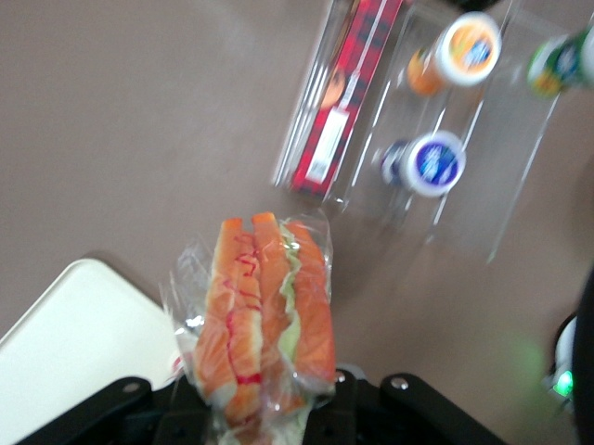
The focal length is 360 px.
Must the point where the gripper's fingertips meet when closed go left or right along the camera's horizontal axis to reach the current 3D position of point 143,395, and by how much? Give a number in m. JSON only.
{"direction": "left", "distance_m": 0.036}

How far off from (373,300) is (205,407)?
458 mm

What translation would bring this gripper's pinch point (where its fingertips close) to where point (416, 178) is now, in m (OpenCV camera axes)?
(0.116, -0.094, 0.174)

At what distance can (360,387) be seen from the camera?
0.103 metres

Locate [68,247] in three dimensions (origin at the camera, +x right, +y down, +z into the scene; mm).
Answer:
(-313, 32, 476)

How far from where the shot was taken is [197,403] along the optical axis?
0.315 ft

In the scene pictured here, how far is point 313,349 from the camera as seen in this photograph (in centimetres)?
10.6

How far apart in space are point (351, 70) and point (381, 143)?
0.469ft

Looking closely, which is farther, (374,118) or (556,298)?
(556,298)

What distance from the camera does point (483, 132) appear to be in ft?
1.652

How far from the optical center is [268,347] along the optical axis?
0.357 feet

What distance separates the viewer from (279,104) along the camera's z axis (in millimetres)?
473

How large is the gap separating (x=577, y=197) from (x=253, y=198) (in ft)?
1.590

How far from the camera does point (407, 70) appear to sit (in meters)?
0.391

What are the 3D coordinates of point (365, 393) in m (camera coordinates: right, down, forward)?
(0.018, 0.049, 0.101)

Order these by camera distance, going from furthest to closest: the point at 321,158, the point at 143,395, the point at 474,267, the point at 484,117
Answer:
the point at 474,267, the point at 484,117, the point at 321,158, the point at 143,395

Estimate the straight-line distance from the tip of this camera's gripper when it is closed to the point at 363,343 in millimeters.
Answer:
420

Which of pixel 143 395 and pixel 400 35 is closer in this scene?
pixel 143 395

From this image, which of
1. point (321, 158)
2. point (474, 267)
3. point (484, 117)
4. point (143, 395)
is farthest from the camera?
point (474, 267)

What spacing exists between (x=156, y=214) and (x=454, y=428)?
463mm

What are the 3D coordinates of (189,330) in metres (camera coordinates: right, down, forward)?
(-0.040, 0.039, 0.128)

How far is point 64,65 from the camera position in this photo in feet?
1.446

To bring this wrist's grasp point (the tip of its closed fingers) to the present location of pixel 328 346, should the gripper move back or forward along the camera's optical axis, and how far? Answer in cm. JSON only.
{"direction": "back", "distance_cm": 4.5}

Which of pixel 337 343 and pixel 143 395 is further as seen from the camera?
pixel 337 343

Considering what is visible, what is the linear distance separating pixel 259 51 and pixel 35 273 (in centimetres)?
42.1

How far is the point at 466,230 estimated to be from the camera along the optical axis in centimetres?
52.7

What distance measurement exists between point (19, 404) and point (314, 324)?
0.602 meters
